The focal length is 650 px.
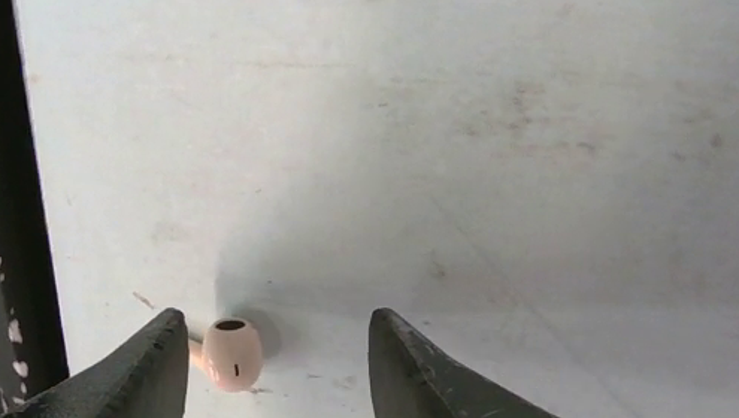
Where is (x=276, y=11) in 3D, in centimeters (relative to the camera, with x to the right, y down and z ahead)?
(-1.9, -3.9, 12.9)

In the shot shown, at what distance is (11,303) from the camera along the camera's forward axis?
164mm

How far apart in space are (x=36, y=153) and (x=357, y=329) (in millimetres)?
89

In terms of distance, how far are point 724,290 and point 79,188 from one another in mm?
147

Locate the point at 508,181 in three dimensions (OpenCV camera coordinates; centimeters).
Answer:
(2.8, -0.6, 14.1)

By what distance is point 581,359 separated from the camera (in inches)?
6.21

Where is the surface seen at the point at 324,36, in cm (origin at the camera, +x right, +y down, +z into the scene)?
(-0.9, -3.4, 13.1)

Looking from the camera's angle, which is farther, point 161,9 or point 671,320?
point 671,320

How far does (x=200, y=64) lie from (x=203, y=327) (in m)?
0.069

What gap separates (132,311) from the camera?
0.164 m

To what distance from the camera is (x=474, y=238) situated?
0.147 meters

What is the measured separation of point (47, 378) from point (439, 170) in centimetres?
13.0

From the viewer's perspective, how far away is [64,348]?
17.1cm

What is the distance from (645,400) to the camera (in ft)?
0.529

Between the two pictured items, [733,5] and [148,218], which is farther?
[148,218]

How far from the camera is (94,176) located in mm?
148

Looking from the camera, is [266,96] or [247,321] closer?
[266,96]

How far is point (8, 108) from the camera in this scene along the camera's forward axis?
0.143m

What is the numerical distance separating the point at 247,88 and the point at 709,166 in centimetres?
9.4

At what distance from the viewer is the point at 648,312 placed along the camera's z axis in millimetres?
151

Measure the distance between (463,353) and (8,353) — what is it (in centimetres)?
12.7
